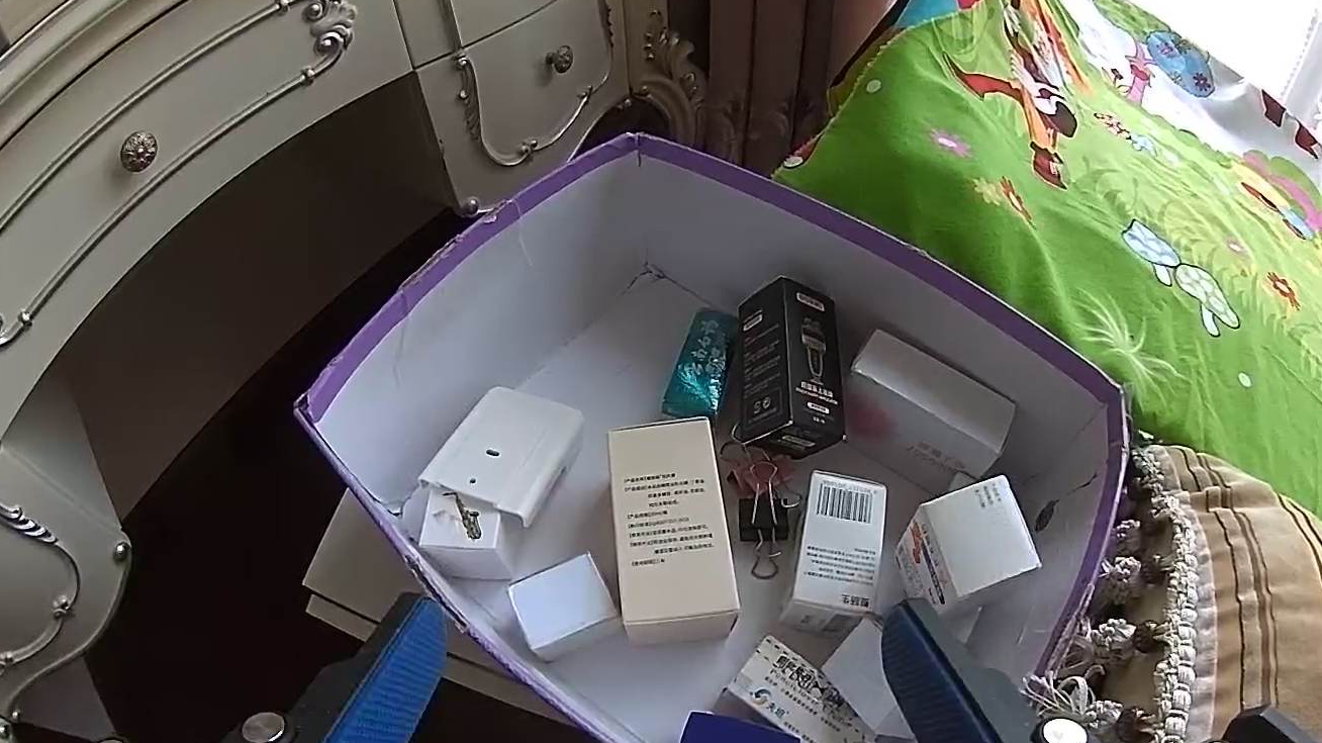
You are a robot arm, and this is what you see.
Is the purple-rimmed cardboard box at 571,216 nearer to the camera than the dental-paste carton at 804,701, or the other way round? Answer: Should be the dental-paste carton.
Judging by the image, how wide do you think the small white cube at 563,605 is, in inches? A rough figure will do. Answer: Roughly 2 in.
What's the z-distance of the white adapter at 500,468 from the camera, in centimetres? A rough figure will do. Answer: 30 cm from the camera.
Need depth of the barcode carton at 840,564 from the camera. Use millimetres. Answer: Depth: 272 mm.
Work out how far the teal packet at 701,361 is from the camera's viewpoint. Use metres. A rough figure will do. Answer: Roughly 0.35 m.
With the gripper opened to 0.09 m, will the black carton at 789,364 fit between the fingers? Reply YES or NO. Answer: YES
